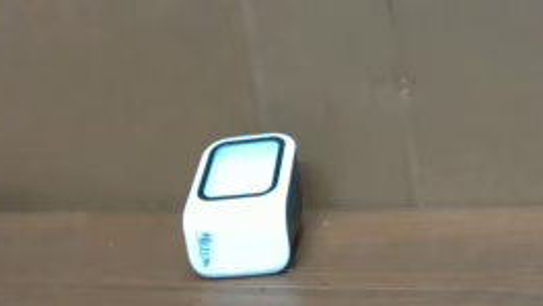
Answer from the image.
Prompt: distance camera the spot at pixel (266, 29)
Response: 65.0 cm

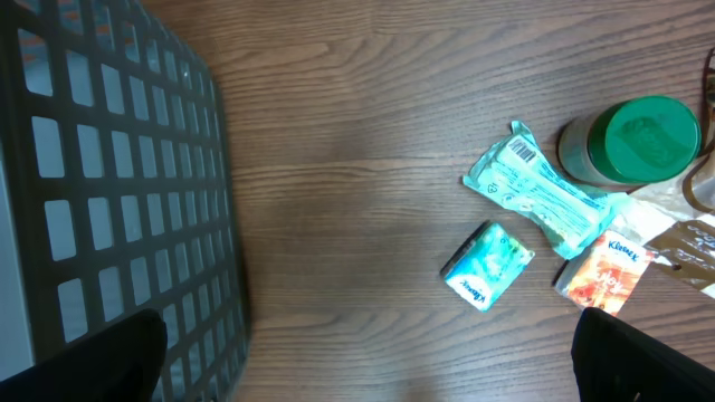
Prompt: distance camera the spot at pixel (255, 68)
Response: 38.2 cm

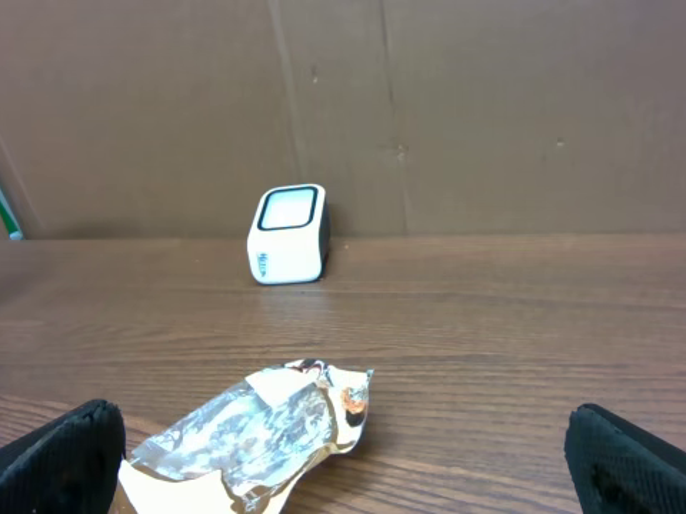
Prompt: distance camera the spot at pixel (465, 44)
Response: 52.5 cm

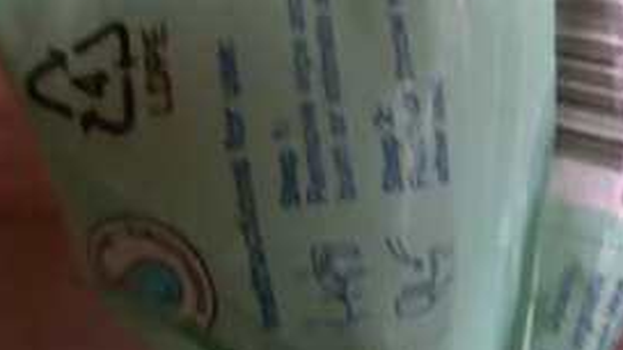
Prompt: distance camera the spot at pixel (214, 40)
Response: 6.4 cm

